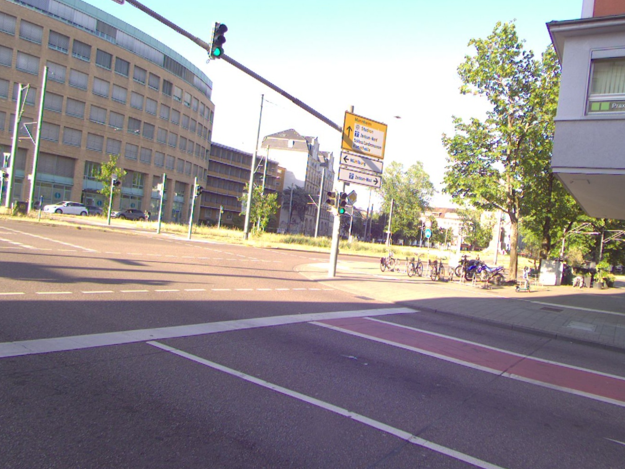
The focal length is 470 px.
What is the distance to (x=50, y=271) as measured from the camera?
33.7 ft

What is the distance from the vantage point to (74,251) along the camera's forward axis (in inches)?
573

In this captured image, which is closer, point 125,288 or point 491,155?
point 125,288

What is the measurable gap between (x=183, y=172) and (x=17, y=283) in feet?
247

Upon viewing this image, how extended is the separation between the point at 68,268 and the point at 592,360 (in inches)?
433

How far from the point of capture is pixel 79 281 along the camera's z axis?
31.3ft

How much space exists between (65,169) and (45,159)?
2.46m

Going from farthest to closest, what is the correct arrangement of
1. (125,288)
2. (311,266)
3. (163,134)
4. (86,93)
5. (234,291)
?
(163,134)
(86,93)
(311,266)
(234,291)
(125,288)

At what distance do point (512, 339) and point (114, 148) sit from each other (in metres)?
67.5

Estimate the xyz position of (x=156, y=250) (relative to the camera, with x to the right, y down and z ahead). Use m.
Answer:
(-6.07, 0.60, 19.32)

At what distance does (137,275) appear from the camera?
37.3 ft

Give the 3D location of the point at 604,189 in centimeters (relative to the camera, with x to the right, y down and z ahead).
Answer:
(957, -143, 1454)

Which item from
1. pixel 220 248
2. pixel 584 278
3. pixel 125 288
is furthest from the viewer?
pixel 584 278

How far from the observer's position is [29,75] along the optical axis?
58.9m

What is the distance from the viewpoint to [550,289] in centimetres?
2575

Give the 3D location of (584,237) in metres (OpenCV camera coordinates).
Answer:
(40.47, 0.38, 65.99)

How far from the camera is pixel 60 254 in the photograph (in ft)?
44.0

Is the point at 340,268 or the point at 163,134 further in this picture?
the point at 163,134

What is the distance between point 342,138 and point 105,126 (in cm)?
5767

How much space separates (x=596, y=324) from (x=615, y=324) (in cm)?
79

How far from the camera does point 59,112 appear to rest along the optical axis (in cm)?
6169

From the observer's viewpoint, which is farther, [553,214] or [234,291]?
[553,214]

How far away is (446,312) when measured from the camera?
1193 cm
